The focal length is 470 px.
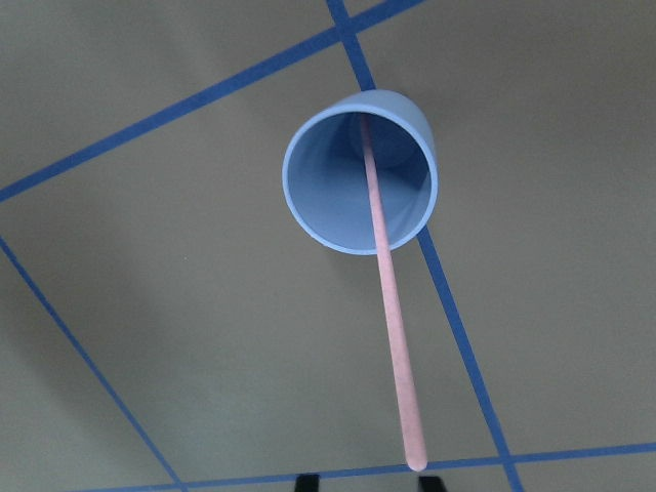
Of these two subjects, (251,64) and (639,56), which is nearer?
(639,56)

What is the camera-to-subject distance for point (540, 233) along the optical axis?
332mm

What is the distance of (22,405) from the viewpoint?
59.8cm

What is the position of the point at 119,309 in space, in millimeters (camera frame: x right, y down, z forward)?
(-209, 64, 472)

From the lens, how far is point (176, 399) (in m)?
0.516

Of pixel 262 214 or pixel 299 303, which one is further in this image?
pixel 299 303

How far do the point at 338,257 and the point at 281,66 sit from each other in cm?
15.1

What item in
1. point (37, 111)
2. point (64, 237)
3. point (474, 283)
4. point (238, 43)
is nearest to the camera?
point (238, 43)

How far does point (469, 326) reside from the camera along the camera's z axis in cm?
38.2

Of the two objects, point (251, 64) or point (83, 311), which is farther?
point (83, 311)

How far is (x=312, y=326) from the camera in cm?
42.2

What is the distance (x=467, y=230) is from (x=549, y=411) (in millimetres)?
184

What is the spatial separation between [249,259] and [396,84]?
0.617ft

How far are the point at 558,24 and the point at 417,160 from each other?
0.365ft

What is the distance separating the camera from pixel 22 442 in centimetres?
64.1

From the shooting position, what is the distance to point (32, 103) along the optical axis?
1.262 ft

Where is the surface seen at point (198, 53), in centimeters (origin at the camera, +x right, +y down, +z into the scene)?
(-9.2, -13.4, 33.3)

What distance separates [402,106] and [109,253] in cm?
31.9

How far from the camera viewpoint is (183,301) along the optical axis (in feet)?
1.463

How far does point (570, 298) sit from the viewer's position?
350 mm

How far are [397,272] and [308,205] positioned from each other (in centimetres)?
13.6

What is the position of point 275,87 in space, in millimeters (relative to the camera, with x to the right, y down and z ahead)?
(-38, -109, 330)

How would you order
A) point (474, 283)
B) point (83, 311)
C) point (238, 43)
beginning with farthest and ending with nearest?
point (83, 311) → point (474, 283) → point (238, 43)
